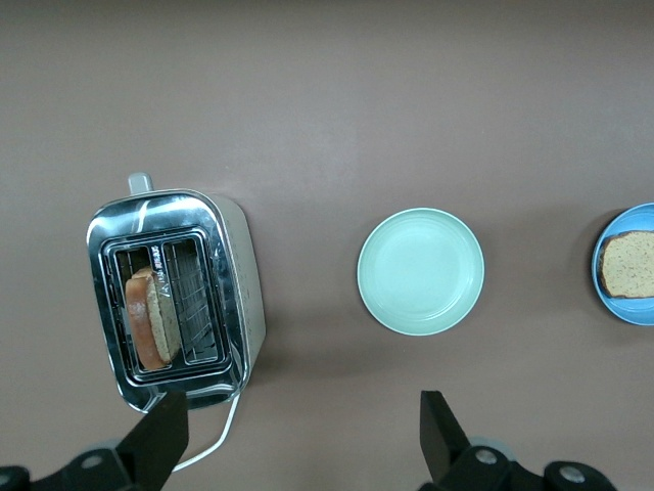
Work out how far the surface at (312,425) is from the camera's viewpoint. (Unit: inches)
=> roughly 25 inches
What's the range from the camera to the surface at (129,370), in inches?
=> roughly 17 inches
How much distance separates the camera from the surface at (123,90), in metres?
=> roughly 0.58 metres
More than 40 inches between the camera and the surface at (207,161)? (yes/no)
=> no
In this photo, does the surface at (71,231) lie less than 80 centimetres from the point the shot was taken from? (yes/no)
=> yes
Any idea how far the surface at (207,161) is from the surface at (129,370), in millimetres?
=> roughly 317 millimetres
